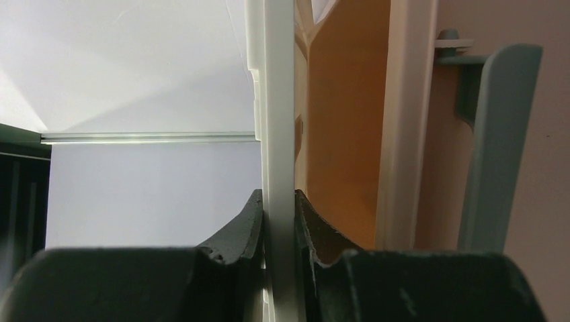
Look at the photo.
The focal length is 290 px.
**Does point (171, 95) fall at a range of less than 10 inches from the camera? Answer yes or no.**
No

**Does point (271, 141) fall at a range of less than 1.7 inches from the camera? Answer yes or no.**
No

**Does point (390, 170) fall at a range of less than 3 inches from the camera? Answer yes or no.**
No

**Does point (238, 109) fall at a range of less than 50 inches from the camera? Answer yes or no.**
Yes

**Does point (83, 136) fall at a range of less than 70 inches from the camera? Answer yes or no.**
Yes

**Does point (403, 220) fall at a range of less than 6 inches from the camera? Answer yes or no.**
Yes

